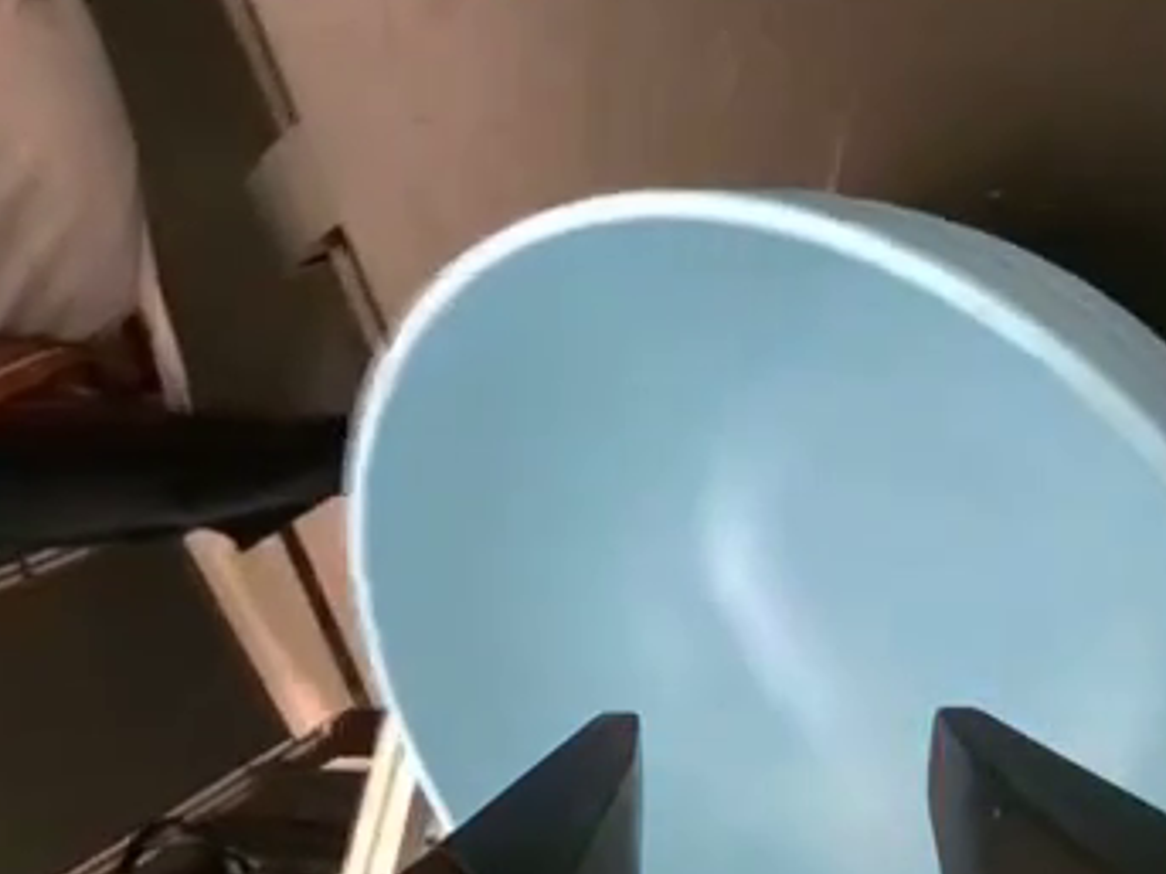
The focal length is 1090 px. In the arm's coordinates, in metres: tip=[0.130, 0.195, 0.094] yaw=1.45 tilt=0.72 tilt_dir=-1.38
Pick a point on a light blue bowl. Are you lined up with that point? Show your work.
Light blue bowl: pixel (797, 481)
Spot straight below the gripper: (1103, 464)
Error right in the picture ≈ -0.052 m
Error up in the picture ≈ -0.019 m
Picture right, in the arm's axes = (cos(yaw), sin(yaw)) = (cos(1.45), sin(1.45)) = (0.121, 0.993)
Picture up, in the arm's axes = (-sin(yaw), cos(yaw)) = (-0.993, 0.121)
Move = error right × picture right + error up × picture up = -0.052 × (0.121, 0.993) + (-0.019) × (-0.993, 0.121) = (0.013, -0.054) m
Goal = tip + move = (0.130, 0.195) + (0.013, -0.054) = (0.143, 0.141) m
Length of the move = √(0.013² + (-0.054)²) = 0.056 m
Lined up (within 0.02 m)? 0.056 ≥ 0.02, so no
